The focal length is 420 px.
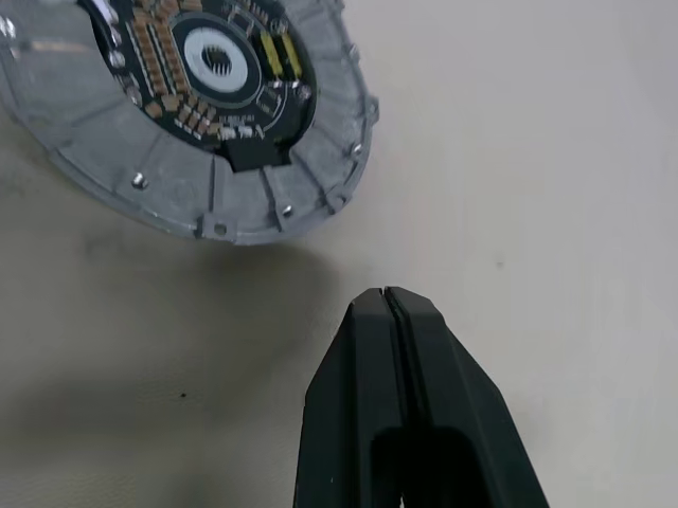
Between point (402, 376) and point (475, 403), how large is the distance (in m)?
0.012

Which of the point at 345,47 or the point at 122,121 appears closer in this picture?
the point at 122,121

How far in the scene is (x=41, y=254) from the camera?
8.9 centimetres

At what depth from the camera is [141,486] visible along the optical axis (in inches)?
3.31

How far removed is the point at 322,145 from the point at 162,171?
41 mm

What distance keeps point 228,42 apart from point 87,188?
0.051 m

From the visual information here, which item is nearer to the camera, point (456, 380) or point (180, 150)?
point (456, 380)

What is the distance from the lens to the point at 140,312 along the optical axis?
0.094m

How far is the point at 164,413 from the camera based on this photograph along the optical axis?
9.0cm

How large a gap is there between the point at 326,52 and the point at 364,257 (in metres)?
0.059

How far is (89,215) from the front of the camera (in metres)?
0.096

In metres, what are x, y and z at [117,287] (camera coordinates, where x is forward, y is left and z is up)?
(0.094, 0.049, -0.008)

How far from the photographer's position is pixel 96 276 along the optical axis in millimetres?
92

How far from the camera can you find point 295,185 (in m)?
0.104

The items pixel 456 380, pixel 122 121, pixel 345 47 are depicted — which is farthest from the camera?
pixel 345 47

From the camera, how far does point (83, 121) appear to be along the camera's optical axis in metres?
0.079

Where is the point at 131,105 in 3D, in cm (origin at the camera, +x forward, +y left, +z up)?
(8.5, 4.2, 3.1)

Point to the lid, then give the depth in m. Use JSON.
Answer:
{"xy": [201, 116], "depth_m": 0.095}
